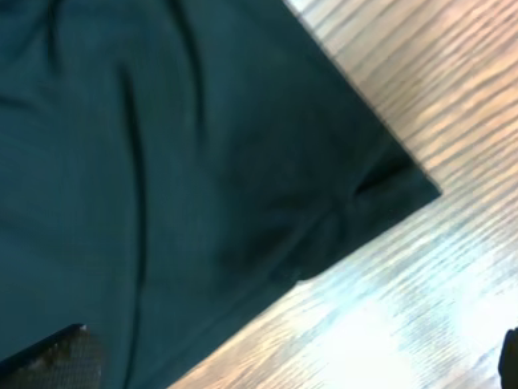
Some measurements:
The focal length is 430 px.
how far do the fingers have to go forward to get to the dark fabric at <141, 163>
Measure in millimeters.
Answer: 170
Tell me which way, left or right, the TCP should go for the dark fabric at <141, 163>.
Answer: left
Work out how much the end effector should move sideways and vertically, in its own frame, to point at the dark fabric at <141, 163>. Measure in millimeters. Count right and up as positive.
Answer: -96, -22
